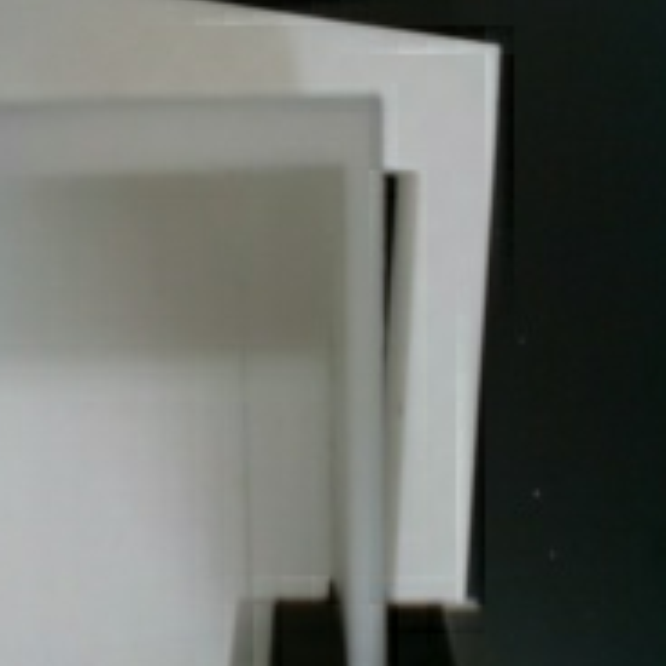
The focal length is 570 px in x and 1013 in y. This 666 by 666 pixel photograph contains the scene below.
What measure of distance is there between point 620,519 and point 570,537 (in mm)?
18

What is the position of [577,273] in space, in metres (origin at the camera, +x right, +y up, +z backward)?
(0.079, 0.011, -0.187)

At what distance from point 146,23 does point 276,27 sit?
0.032 m

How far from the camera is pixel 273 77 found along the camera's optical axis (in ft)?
0.481

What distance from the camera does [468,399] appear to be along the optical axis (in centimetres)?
15.7

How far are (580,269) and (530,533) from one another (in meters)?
0.051

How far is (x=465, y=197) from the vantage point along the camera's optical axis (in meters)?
0.155

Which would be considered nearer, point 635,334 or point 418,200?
point 418,200

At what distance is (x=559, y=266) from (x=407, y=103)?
6.7 cm

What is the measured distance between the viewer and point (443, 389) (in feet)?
0.514

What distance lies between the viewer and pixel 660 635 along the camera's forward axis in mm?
199

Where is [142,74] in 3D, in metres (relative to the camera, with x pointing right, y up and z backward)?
(-0.048, 0.037, -0.143)

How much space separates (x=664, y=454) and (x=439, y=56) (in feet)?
0.370

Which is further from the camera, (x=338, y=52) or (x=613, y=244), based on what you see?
(x=613, y=244)

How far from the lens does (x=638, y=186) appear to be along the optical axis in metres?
0.188

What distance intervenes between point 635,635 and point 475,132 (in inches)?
4.64

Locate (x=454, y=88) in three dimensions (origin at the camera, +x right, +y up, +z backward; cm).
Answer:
(3.2, 3.6, -15.3)

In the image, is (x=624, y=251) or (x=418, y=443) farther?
(x=624, y=251)

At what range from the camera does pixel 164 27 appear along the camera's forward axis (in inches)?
5.60

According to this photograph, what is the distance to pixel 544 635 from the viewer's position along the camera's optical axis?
195 mm

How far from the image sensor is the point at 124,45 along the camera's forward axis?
0.142 m
